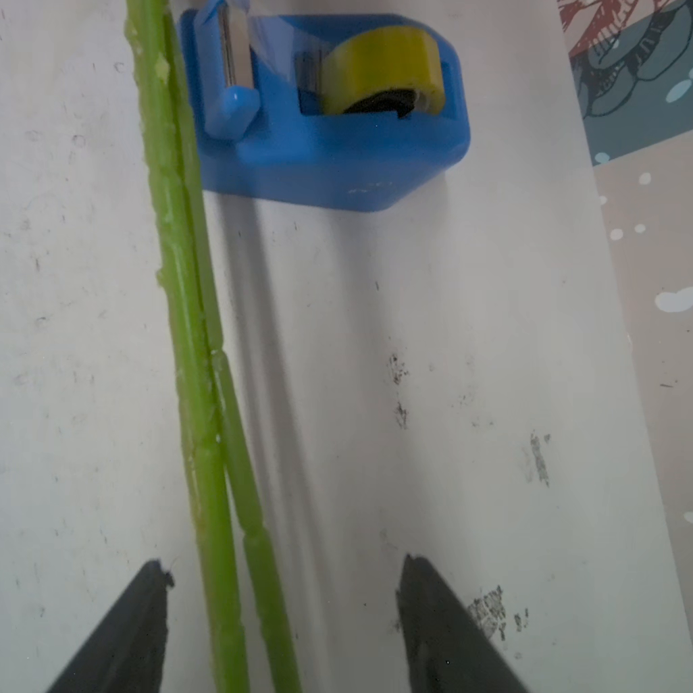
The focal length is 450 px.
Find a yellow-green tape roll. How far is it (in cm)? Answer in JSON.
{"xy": [379, 72], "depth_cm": 15.3}
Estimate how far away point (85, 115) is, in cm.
15.5
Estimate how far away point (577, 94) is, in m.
0.348
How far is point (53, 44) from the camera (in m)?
0.152
